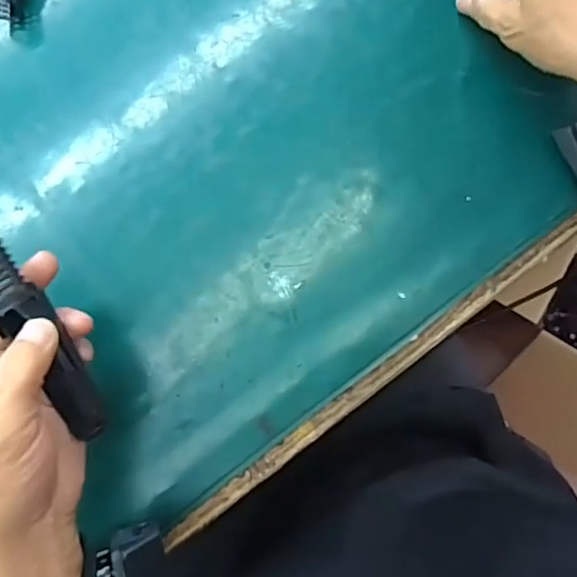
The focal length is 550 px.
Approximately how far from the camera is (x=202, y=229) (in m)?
0.381

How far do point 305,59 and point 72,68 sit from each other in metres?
0.175

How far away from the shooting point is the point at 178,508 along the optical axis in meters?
0.367

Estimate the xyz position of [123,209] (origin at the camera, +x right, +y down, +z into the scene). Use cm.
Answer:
(-11.7, -5.7, 37.7)

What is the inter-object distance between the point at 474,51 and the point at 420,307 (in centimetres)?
18.6

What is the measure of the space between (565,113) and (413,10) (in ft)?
0.418

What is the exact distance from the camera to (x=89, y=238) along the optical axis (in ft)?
1.225

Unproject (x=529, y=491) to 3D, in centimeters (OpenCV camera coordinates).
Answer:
(15.9, 13.3, 39.1)

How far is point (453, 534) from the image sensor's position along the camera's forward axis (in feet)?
1.189

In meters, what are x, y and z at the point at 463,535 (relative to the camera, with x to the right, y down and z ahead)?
(0.105, 0.149, 0.358)

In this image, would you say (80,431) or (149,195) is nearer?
(80,431)

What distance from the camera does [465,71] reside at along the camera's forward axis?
0.390 meters

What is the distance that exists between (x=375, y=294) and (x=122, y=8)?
0.287m

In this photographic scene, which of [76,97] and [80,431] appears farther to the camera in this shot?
[76,97]

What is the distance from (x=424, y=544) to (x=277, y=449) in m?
0.104

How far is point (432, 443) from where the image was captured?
51.3cm

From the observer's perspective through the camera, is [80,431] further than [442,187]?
No

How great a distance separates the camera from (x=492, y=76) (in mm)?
387

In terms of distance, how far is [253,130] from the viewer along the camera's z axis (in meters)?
0.385

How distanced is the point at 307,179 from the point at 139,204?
0.395 feet

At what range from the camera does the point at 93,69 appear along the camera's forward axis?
38.9 cm
